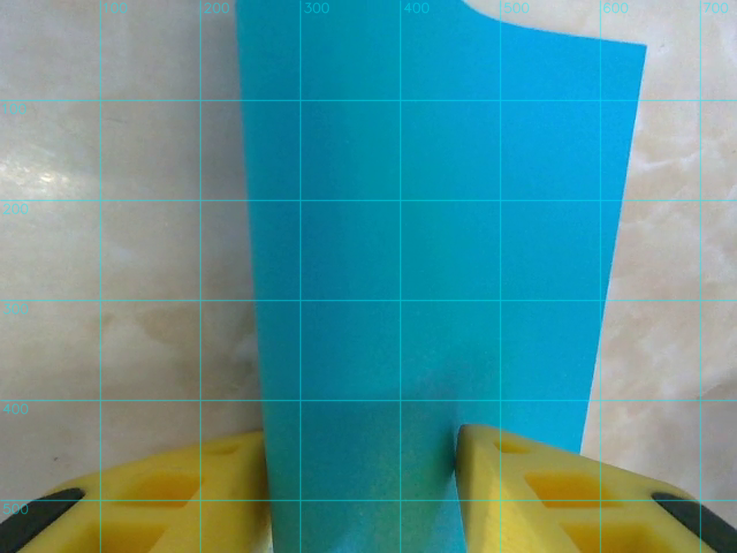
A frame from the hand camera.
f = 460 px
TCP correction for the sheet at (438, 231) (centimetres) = right 1.3 / up 4.4
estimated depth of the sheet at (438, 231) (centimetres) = 8.1
